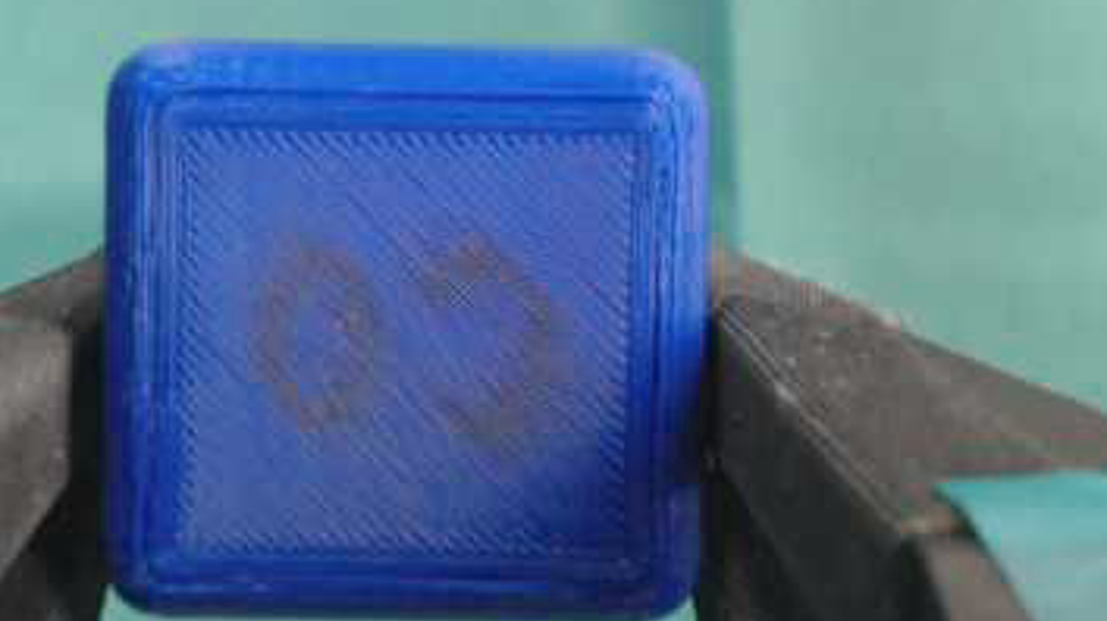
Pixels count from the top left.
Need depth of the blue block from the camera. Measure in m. 0.141m
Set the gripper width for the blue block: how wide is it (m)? 0.042m
